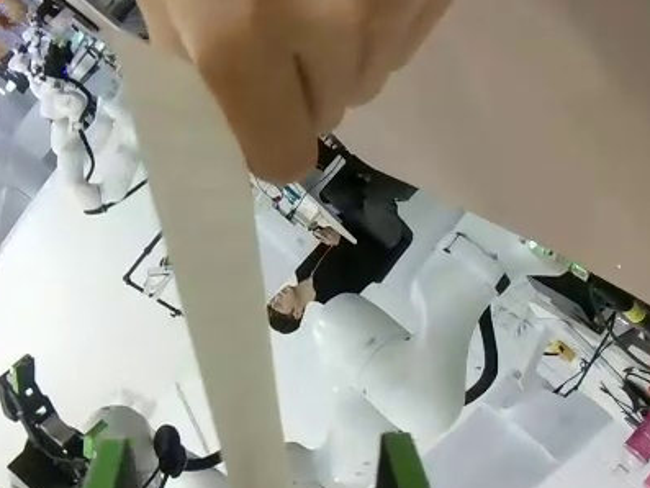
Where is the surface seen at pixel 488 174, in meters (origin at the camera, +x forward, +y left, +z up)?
(0.512, -0.144, 0.063)

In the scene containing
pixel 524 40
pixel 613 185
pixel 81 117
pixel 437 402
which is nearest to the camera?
pixel 524 40

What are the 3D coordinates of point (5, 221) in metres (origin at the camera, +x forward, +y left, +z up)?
(4.236, 2.506, 0.229)

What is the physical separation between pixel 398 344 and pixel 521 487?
418 mm

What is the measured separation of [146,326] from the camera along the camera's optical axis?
10.648 ft

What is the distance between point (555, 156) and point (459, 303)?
1.373ft

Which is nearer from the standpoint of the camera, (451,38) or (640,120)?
(640,120)

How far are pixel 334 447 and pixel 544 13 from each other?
0.808 meters

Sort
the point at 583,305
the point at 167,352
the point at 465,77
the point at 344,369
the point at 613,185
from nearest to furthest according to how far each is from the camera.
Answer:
the point at 613,185 → the point at 465,77 → the point at 344,369 → the point at 583,305 → the point at 167,352

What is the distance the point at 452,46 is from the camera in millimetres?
356

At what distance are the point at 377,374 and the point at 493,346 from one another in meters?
0.214

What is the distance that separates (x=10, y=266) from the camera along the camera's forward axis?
10.941 feet

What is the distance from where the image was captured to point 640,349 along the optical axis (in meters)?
0.894

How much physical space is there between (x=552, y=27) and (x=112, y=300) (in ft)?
10.867

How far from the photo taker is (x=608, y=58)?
0.243 metres

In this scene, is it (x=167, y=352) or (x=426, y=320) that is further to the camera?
(x=167, y=352)

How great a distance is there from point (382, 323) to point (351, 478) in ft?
1.027

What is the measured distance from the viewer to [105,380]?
323.2 cm

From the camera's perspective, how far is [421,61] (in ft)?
1.352

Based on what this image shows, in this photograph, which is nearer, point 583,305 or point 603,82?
point 603,82

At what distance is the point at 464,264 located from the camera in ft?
2.536

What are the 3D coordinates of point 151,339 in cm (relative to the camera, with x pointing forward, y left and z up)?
(324.0, 98.3, -53.1)

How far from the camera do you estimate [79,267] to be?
10.793 ft
